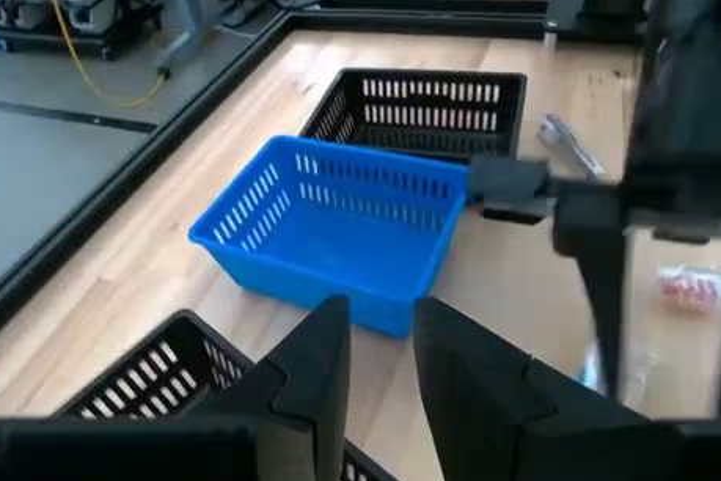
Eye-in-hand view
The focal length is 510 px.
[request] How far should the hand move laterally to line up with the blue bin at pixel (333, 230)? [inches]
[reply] Left by 0.5 in.
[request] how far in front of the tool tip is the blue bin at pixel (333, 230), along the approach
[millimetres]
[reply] Roughly 257 mm.
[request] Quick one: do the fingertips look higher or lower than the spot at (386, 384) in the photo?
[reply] Higher.
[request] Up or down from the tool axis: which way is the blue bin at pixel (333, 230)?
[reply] Down.
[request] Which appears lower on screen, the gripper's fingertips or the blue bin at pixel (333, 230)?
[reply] The gripper's fingertips.
